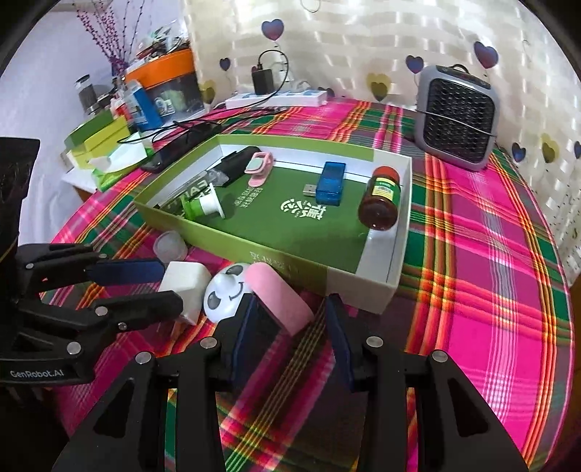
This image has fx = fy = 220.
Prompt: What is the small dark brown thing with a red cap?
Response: A bottle

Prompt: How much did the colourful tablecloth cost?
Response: The photo can't tell us what the tablecloth cost.

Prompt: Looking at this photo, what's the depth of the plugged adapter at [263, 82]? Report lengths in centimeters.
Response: 42.9 centimeters

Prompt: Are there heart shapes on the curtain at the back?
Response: Yes, the pale curtain has heart shapes on it.

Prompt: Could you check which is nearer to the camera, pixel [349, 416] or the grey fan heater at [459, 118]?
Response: Pixel [349, 416]

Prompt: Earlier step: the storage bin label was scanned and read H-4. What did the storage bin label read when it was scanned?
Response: The storage bin label read H-4.

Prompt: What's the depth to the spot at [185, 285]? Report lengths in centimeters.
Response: 13.3 centimeters

